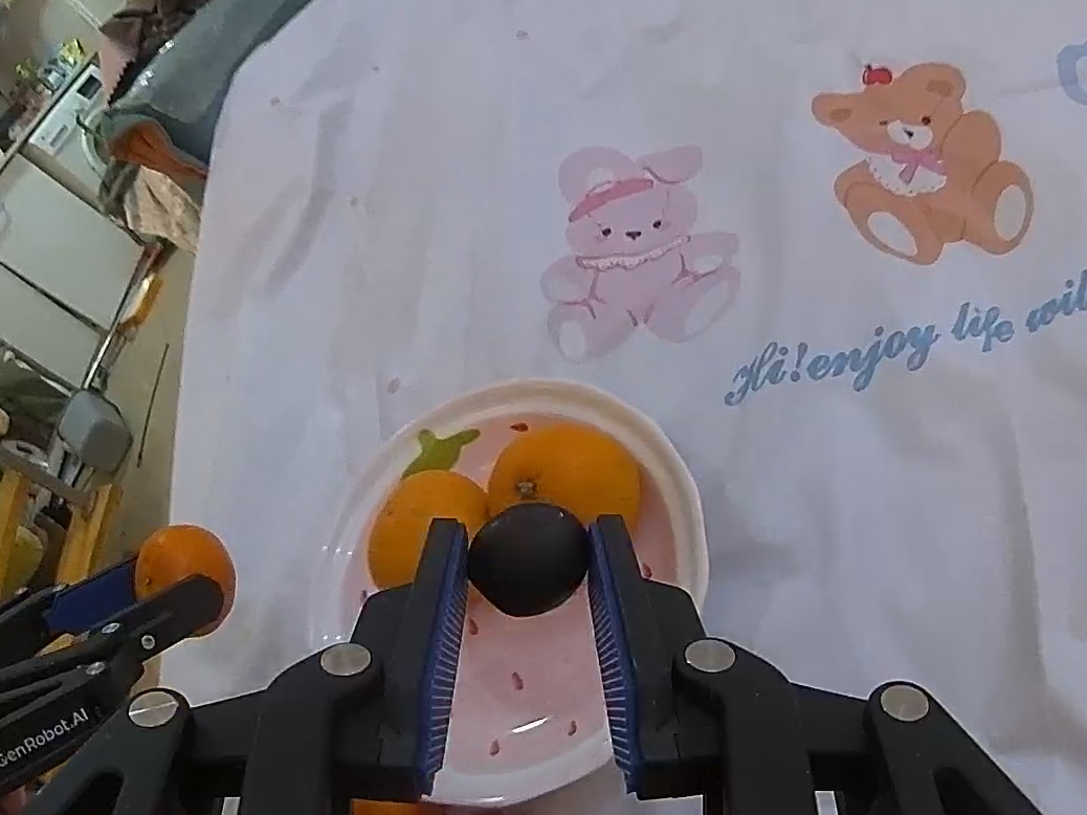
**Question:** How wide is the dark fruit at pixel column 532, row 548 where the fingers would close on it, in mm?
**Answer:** Around 23 mm

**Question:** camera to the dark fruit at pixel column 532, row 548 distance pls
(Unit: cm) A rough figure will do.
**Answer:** Around 12 cm

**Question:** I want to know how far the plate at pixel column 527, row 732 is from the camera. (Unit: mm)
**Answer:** Around 236 mm

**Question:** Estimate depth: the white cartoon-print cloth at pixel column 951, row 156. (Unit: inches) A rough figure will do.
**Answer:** Around 10 in

